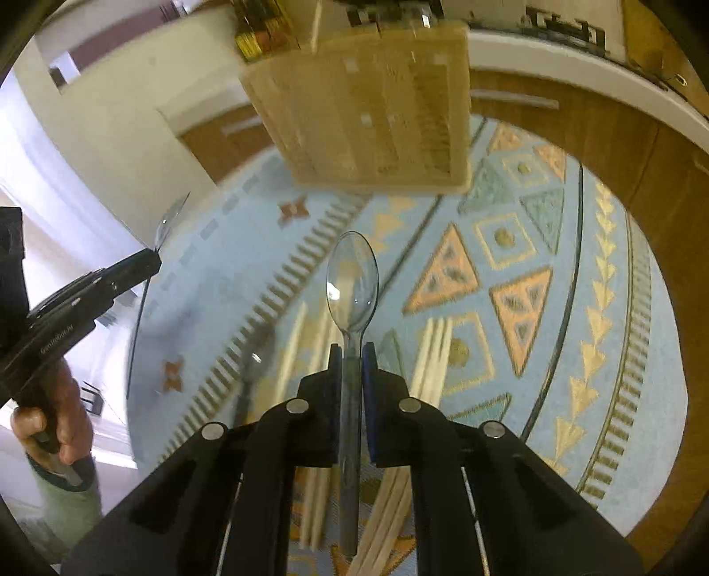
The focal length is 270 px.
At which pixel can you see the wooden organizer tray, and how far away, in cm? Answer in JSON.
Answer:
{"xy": [368, 107], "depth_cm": 17.1}

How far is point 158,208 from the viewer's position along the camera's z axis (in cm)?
48.7

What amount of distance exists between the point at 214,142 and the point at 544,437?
721 millimetres

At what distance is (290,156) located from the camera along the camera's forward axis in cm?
24.5

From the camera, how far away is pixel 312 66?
0.15 metres

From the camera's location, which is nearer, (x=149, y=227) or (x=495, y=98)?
(x=495, y=98)

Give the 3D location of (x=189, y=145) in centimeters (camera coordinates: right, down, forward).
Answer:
(-40.4, -35.0, 51.4)

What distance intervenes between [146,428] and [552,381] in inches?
13.78

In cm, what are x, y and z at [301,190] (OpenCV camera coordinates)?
(-5.7, -10.8, 28.3)

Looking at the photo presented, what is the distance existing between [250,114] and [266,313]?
434mm

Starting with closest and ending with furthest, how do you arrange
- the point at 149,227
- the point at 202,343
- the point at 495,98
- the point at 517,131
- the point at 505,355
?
the point at 505,355 < the point at 202,343 < the point at 517,131 < the point at 495,98 < the point at 149,227

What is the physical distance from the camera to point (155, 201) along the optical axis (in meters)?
0.48

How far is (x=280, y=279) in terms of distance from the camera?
0.23 m

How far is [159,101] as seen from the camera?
400 mm

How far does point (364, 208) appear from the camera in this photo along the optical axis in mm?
243

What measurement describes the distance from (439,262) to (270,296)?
0.459 ft

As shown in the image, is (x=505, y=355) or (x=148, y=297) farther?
(x=148, y=297)

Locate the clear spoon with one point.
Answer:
(352, 284)

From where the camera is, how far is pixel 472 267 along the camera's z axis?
18.7cm
